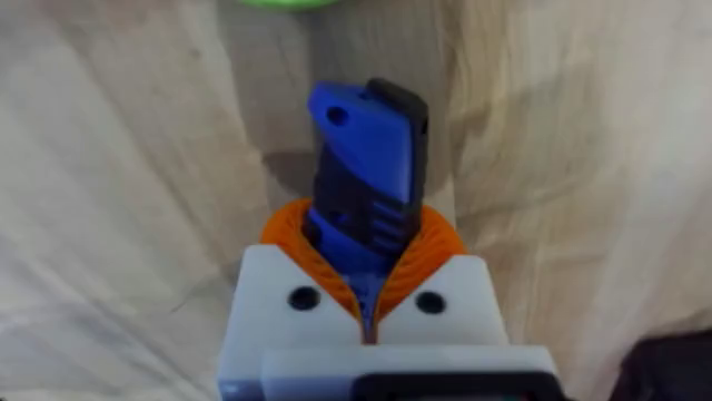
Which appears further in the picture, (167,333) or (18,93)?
(167,333)

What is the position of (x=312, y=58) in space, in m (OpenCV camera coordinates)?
(-0.019, -0.053, 0.158)

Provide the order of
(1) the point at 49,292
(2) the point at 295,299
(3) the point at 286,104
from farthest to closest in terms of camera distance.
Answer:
(1) the point at 49,292 → (3) the point at 286,104 → (2) the point at 295,299

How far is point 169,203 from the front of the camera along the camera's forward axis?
202 mm

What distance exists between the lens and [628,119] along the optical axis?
18.4 centimetres

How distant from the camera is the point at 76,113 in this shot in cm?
16.8

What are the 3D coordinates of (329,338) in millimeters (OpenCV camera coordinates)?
(-10, 45, 126)

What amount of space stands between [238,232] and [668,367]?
12.88 inches

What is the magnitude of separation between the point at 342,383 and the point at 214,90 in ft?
0.397

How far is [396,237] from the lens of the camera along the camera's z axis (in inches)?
6.62

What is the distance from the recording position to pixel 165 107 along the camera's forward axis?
168 mm

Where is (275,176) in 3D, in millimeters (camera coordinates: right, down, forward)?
(-41, -9, 195)

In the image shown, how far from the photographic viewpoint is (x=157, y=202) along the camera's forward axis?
201 mm

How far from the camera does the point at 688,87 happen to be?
17.5cm

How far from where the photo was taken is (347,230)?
0.169m

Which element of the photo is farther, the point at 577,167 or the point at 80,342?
the point at 80,342

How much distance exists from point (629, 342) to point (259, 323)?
0.328 m

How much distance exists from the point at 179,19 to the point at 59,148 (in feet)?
0.282

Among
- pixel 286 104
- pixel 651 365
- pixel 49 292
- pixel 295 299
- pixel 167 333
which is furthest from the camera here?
pixel 651 365

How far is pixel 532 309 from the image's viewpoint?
285mm

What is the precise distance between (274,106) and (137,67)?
5.3 cm

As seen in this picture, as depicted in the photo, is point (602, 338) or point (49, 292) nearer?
point (49, 292)

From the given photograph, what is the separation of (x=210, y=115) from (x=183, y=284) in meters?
0.124
